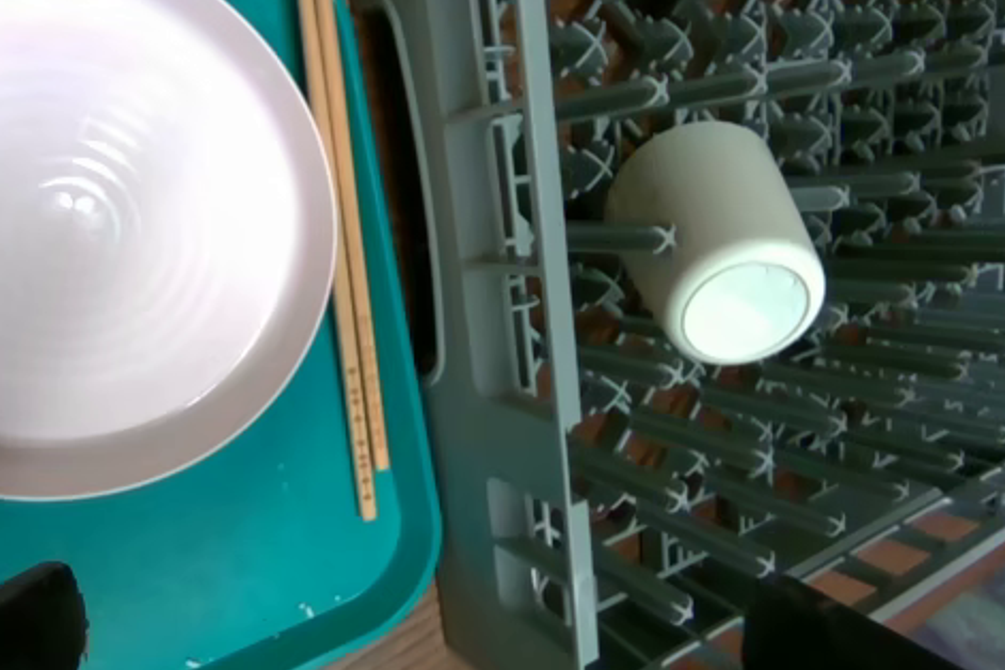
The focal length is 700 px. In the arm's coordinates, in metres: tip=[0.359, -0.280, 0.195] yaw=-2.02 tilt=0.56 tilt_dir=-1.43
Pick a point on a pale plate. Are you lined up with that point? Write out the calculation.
Pale plate: pixel (37, 235)
Spot straight below the gripper: (176, 372)
Error right in the image ≈ -0.045 m
Error up in the image ≈ 0.052 m
Image right, in the arm's axes = (cos(yaw), sin(yaw)) = (cos(-2.02), sin(-2.02)) = (-0.434, -0.901)
Image up, in the arm's axes = (-sin(yaw), cos(yaw)) = (0.901, -0.434)
Move = error right * image right + error up * image up = -0.045 * (-0.434, -0.901) + 0.052 * (0.901, -0.434) = (0.066, 0.018) m
Target = tip + move = (0.359, -0.280) + (0.066, 0.018) = (0.425, -0.262) m
Length of the move = sqrt(0.066^2 + 0.018^2) = 0.068 m
Lined up (within 0.02 m)? 0.068 >= 0.02, so no
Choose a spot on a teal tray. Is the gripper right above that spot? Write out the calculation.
Teal tray: pixel (240, 579)
Spot straight below the gripper: (176, 372)
Error right in the image ≈ 0.022 m
Error up in the image ≈ -0.092 m
Image right, in the arm's axes = (cos(yaw), sin(yaw)) = (cos(-2.02), sin(-2.02)) = (-0.434, -0.901)
Image up, in the arm's axes = (-sin(yaw), cos(yaw)) = (0.901, -0.434)
Move = error right * image right + error up * image up = 0.022 * (-0.434, -0.901) + (-0.092) * (0.901, -0.434) = (-0.092, 0.020) m
Target = tip + move = (0.359, -0.280) + (-0.092, 0.020) = (0.267, -0.260) m
Length of the move = sqrt((-0.092)^2 + 0.020^2) = 0.094 m
Lined up (within 0.02 m)? 0.094 >= 0.02, so no
